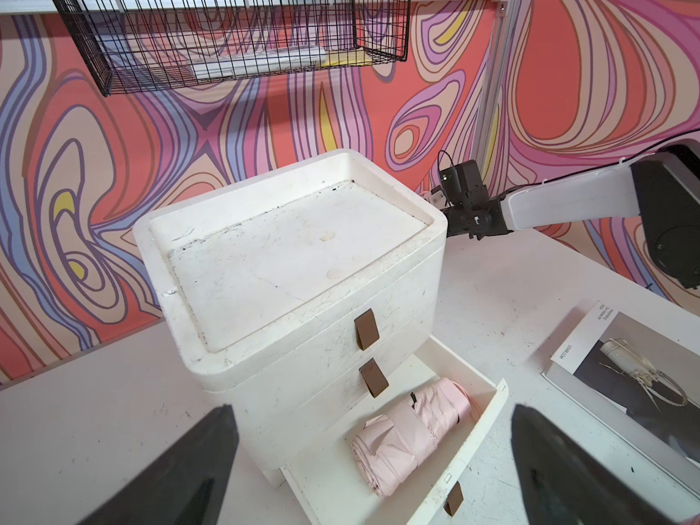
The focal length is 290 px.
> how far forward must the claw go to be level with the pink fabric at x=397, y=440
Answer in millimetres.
about 157 millimetres
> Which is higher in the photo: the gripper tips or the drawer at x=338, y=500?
the gripper tips
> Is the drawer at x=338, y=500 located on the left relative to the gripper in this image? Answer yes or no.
yes
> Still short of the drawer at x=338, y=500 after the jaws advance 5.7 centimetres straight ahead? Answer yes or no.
yes
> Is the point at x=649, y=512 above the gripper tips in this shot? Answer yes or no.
no
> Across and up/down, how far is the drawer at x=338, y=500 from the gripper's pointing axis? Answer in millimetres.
39 millimetres left and 309 millimetres down
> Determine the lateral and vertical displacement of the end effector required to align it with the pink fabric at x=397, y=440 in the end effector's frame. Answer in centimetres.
3.0 centimetres right and 25.0 centimetres down
